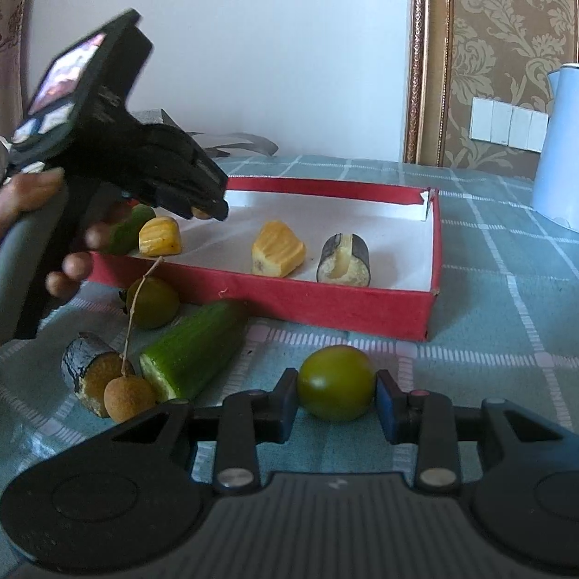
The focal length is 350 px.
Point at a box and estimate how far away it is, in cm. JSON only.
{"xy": [397, 221], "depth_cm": 33.7}
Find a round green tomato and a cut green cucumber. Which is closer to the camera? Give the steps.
Round green tomato: pixel (337, 376), depth ≈ 12.6 cm
Cut green cucumber: pixel (180, 363), depth ≈ 14.8 cm
Comparison: 12.6 < 14.8
Closer to the camera: round green tomato
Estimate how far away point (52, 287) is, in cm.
13.8
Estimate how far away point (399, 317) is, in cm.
19.0
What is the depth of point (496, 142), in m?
0.607
